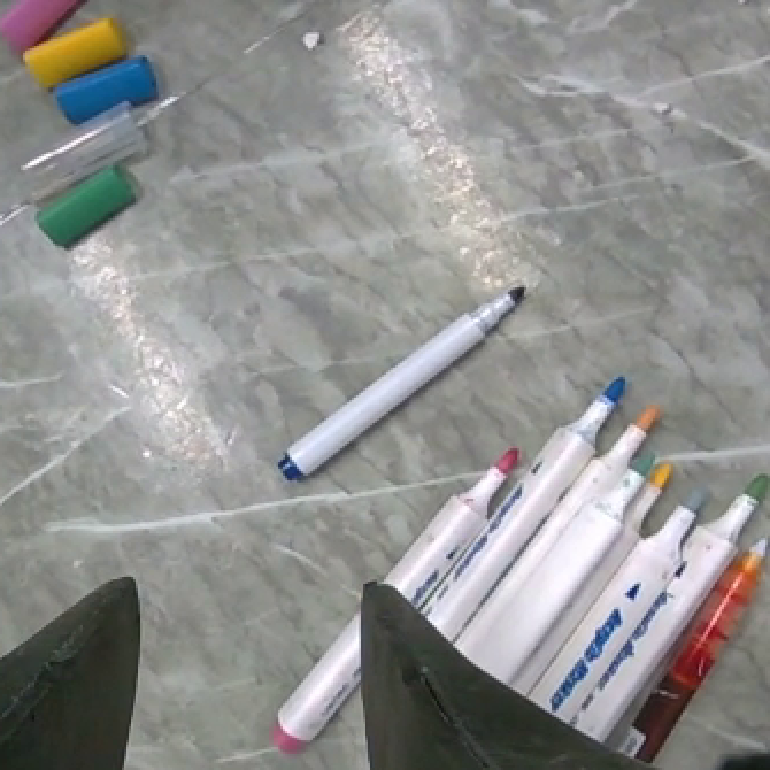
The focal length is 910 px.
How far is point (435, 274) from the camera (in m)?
0.27
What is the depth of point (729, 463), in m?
0.25
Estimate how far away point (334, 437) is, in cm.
27.0
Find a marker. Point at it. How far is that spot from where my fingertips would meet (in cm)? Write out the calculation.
Where the fingertips would meet: pixel (244, 604), depth ≈ 14.9 cm
Marker: pixel (467, 334), depth ≈ 26.0 cm
Ahead = object depth - fingertip depth = 26.0 - 14.9 = 11.1 cm
Right of the fingertips ≈ 6.0 cm
Down from the fingertips ≈ -6.4 cm
Distance = sqrt(ahead^2 + right^2 + down^2) = sqrt(11.1^2 + 6.0^2 + (-6.4)^2) = 14.1 cm
